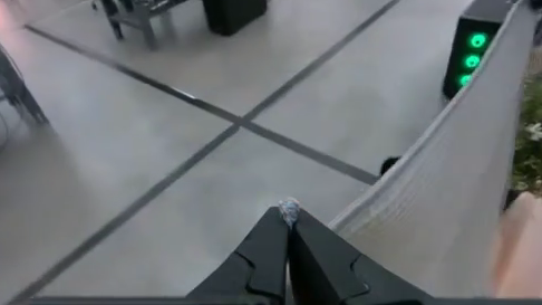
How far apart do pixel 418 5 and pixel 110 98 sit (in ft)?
8.933

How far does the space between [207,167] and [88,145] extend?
0.880m

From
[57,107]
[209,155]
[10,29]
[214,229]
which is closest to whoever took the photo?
[214,229]

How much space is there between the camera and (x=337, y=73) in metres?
2.577

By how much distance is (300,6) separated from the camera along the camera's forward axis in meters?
3.564

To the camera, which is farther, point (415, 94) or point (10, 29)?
point (10, 29)

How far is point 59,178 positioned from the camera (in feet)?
6.810

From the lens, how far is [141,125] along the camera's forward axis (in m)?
2.370

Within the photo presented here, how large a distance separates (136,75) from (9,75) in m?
0.891

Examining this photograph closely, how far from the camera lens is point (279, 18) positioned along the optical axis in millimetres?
3403

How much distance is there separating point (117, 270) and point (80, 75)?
2105 millimetres

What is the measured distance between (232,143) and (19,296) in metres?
1.271

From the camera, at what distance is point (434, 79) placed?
2379mm

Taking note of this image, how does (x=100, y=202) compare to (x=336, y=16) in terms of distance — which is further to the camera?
(x=336, y=16)

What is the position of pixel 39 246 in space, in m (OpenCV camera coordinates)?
(-1.143, 0.462, 1.717)

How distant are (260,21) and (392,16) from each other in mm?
1167

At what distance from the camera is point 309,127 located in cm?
215.5

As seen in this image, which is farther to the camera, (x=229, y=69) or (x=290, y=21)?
(x=290, y=21)

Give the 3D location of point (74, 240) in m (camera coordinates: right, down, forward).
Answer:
(-0.965, 0.431, 1.714)

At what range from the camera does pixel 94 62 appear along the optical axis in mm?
3206

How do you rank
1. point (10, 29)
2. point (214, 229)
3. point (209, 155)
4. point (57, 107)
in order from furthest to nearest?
1. point (10, 29)
2. point (57, 107)
3. point (209, 155)
4. point (214, 229)

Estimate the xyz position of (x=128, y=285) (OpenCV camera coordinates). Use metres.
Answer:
(-0.608, 0.566, 1.499)

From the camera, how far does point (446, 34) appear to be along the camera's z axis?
2820 mm
